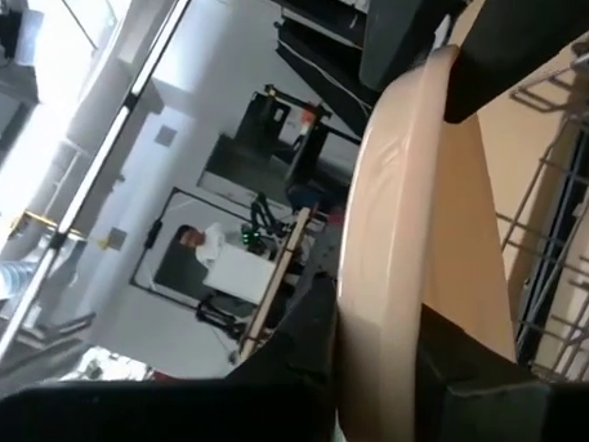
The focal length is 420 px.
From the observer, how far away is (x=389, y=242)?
0.08 metres

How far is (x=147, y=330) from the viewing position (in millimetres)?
3911

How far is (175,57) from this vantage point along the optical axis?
4087 mm

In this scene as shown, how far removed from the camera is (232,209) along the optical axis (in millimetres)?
3900

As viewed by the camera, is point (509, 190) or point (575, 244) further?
point (509, 190)

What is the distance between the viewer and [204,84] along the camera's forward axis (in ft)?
13.39

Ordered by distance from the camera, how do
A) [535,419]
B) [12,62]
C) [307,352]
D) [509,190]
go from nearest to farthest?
[535,419] < [307,352] < [509,190] < [12,62]

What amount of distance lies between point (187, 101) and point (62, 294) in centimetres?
213.9

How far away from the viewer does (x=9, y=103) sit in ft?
9.36

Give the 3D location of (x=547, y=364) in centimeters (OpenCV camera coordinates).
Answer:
(26.0, 14.7, 41.1)

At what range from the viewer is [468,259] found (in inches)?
6.06

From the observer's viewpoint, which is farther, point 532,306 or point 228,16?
point 228,16

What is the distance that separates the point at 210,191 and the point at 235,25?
165.1 cm

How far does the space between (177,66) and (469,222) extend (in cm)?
436.8

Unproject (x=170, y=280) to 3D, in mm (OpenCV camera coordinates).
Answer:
(-1084, 522, 3717)

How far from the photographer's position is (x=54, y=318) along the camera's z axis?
3.89 meters

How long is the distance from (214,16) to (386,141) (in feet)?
14.86

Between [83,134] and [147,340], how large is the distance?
197.6 cm

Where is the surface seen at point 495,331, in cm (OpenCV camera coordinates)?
(8.2, 4.5, 16.5)

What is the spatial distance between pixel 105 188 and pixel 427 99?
428.2 cm

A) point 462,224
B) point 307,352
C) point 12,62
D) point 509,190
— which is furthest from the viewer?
point 12,62

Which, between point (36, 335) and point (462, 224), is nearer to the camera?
point (462, 224)

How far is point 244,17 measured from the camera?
4.08 meters
